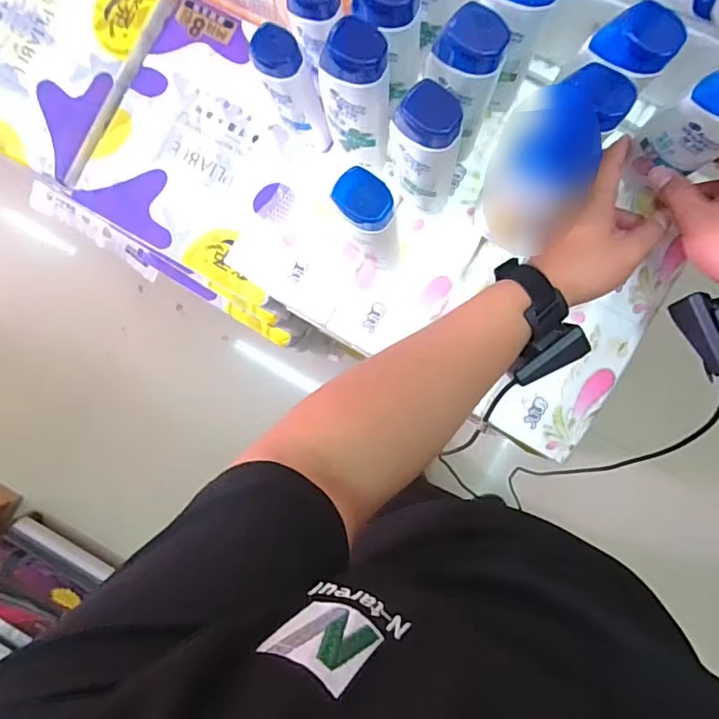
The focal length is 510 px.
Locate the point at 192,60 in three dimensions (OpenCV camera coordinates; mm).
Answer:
(-195, -351, 603)

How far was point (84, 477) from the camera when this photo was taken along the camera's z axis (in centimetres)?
143.9

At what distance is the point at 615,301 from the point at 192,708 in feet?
1.542

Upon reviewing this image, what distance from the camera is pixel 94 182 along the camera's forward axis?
61.1cm

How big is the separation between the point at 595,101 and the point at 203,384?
127.8 cm

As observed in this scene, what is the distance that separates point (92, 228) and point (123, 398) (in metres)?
0.657

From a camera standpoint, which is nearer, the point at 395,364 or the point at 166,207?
the point at 395,364

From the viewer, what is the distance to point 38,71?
61.0 centimetres

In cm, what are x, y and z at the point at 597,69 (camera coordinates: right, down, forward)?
(15.7, -19.2, 33.9)

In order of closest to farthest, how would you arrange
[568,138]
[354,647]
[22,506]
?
[354,647] → [568,138] → [22,506]

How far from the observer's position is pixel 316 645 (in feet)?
0.669

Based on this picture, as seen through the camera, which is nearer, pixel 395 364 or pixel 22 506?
pixel 395 364

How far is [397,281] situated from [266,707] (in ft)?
1.283

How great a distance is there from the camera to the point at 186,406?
1.449 metres

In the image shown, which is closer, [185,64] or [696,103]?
[696,103]

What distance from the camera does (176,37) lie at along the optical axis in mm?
605

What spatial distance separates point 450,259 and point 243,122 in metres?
0.300

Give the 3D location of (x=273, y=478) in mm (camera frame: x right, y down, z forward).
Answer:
(-49, 69, 297)

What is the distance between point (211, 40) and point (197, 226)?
8.65 inches

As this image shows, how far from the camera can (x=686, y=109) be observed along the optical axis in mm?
377

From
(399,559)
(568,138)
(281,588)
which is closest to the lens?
(281,588)

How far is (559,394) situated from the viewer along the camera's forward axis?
493 mm

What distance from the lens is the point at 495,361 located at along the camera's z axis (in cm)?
40.4
